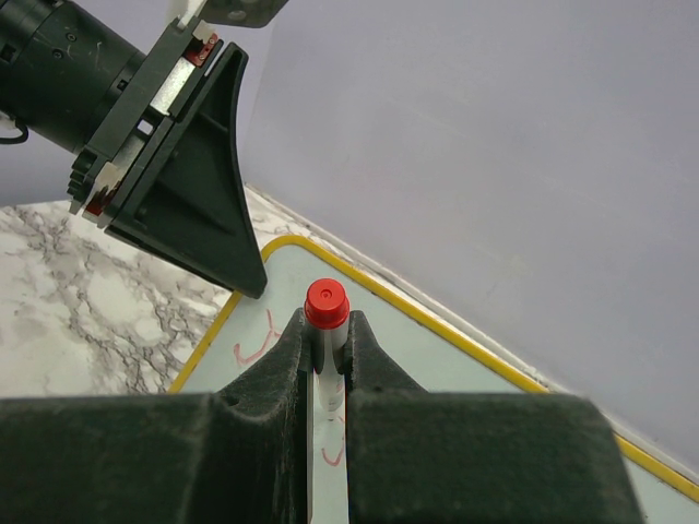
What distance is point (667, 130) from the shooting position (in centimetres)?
48.3

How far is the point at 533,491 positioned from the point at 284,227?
2.225ft

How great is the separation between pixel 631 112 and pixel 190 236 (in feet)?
1.730

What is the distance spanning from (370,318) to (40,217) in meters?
0.463

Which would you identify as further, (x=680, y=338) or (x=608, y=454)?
(x=680, y=338)

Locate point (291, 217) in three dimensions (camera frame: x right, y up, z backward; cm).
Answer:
(-10.6, 8.1, -73.2)

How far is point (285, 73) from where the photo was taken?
72.7 centimetres

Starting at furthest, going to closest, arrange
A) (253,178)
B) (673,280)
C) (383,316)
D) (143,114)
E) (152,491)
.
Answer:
(253,178) → (673,280) → (383,316) → (143,114) → (152,491)

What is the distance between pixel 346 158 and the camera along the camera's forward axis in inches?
27.69

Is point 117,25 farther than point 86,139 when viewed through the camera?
Yes

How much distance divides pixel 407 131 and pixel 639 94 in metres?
0.292

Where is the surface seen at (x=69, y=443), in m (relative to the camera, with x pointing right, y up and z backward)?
(-0.022, -0.014, -0.033)

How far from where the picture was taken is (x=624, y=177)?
0.515 metres

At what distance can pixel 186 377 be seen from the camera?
9.28 inches

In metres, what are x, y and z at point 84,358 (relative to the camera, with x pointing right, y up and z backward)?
(-0.223, -0.078, -0.352)

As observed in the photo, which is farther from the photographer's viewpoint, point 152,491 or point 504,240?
point 504,240

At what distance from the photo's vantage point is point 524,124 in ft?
1.832

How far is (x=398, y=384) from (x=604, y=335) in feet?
1.934

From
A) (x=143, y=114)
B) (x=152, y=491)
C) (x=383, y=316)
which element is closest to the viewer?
(x=152, y=491)

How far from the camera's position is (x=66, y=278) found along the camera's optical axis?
16.55 inches

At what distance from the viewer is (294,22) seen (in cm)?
69.6

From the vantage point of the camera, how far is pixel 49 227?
47.6 cm

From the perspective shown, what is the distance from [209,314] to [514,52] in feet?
1.622
